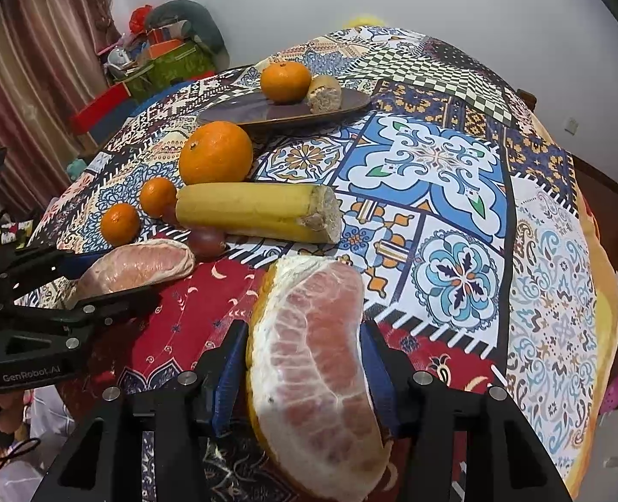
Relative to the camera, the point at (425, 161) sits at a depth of 18.0 cm.
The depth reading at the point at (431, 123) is 22.1 cm.
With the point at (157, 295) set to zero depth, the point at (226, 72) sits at 23.3 cm.
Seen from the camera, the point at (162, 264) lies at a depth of 14.6 cm.
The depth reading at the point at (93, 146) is 76.7 cm.
